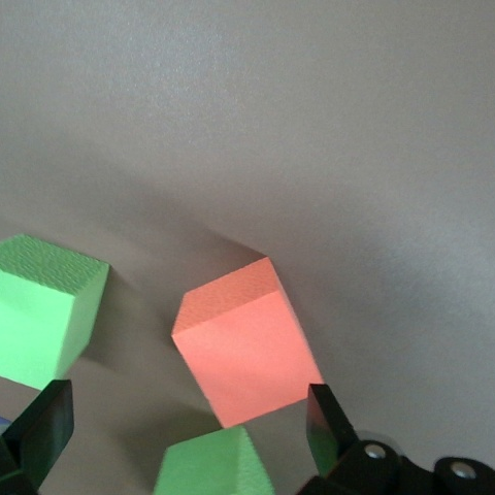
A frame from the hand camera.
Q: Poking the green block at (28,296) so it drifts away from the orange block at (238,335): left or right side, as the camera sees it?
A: right
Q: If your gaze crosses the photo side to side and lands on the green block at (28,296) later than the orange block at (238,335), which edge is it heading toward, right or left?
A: left
